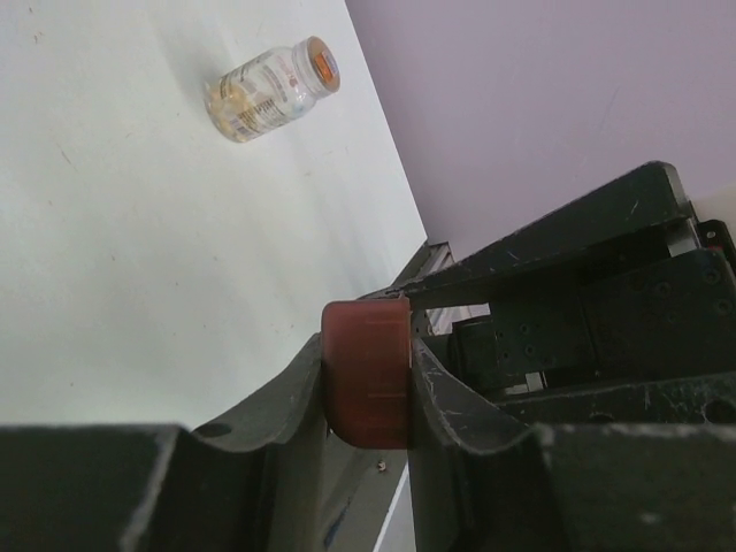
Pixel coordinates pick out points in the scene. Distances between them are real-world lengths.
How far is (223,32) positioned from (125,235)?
0.715 ft

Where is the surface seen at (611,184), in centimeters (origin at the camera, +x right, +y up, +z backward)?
(8.7, 3.5, -16.2)

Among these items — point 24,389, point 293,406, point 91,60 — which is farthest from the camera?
point 91,60

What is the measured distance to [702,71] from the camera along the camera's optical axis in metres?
0.572

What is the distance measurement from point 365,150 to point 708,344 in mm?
487

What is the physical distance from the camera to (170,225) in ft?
0.951

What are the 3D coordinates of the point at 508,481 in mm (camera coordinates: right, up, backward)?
(13, -20, -44)

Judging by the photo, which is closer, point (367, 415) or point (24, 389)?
point (367, 415)

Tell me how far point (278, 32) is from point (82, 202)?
0.304 meters

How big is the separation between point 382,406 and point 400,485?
1.308 ft

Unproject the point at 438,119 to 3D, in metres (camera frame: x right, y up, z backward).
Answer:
(0.104, 0.250, -0.697)

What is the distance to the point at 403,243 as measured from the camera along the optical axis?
24.97 inches

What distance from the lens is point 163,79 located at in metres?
0.309

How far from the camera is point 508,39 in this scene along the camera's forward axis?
62.4 centimetres

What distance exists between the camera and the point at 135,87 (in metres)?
0.286

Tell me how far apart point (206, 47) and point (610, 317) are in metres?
0.350

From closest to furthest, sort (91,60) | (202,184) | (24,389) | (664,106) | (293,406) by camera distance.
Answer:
(293,406), (24,389), (91,60), (202,184), (664,106)

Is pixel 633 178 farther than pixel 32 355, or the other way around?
pixel 32 355

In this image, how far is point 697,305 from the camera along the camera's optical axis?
15.2 cm

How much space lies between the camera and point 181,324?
281 mm

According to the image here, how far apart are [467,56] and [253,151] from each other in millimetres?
419

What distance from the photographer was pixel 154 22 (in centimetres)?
31.2

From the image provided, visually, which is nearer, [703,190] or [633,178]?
[633,178]
